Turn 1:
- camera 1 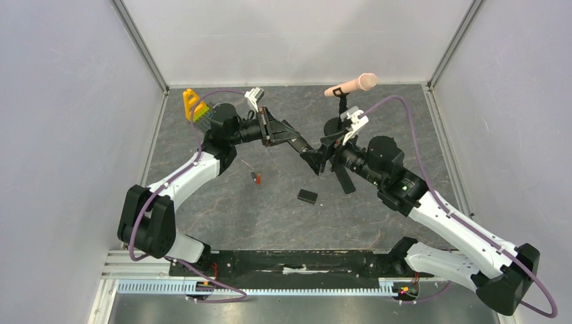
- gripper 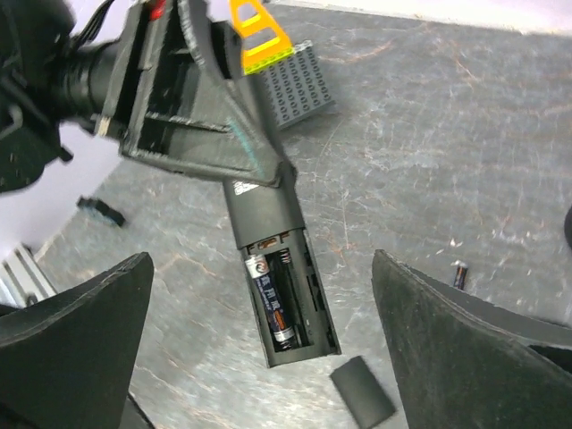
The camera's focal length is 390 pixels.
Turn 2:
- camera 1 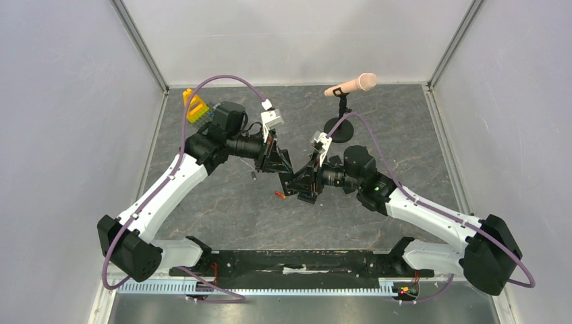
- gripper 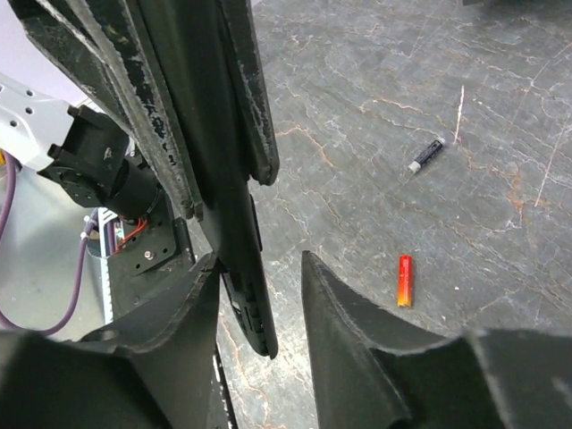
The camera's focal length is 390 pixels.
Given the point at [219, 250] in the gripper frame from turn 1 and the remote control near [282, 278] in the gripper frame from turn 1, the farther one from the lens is the point at [219, 250] in the gripper frame from turn 1.
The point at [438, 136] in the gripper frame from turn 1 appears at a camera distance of 51.2 cm.
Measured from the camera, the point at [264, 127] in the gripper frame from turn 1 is 20.2 cm away.
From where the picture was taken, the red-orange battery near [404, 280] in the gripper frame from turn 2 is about 32.9 cm away.
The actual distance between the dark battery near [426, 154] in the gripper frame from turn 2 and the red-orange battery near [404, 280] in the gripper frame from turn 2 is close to 12.3 cm.
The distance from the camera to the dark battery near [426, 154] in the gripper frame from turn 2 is 37.0 cm.
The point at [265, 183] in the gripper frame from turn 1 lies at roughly 19.0 cm from the camera.
